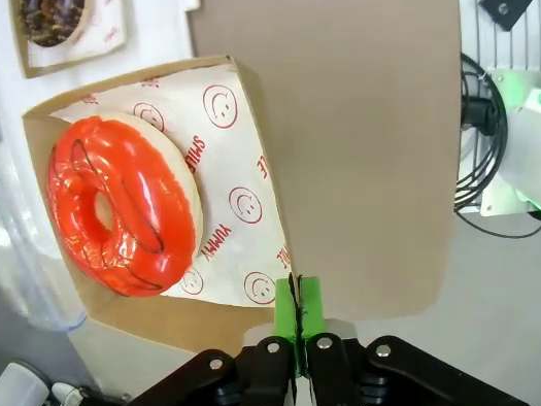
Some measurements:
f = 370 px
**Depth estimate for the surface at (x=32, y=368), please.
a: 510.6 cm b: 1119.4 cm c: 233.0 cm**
c

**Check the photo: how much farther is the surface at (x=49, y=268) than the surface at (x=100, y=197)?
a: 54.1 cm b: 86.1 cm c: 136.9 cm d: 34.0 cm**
d

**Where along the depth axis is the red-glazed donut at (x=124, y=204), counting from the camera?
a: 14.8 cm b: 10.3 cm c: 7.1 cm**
a

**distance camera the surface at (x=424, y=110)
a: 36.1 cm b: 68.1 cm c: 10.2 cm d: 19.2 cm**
a

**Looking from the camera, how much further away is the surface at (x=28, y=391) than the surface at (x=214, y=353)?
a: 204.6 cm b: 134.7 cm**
a

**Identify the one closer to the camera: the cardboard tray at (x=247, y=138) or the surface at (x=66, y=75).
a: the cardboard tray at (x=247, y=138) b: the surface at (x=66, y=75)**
a

